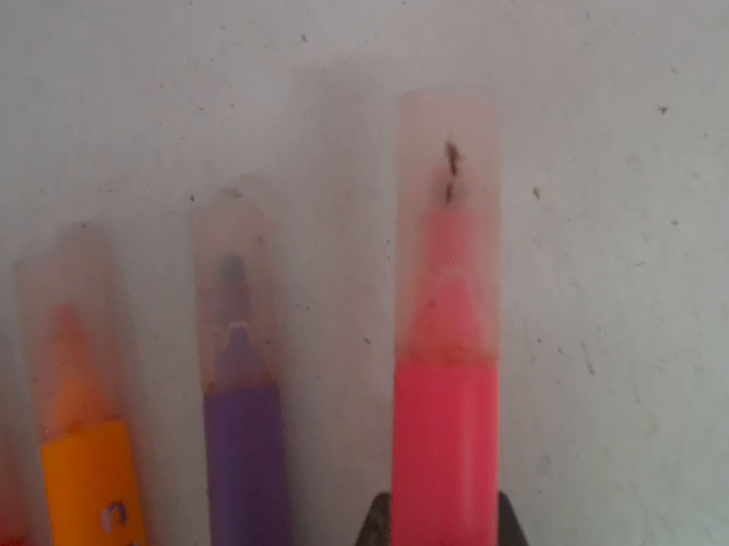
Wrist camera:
Based on the photo, the length of the translucent pen cap located at x=234, y=318 is estimated at 43 mm.
In reality, the translucent pen cap located at x=234, y=318 is 16 mm wide.
Going straight from the bright orange marker pen located at x=66, y=279 to the translucent pen cap located at x=234, y=318 covers 44 mm.
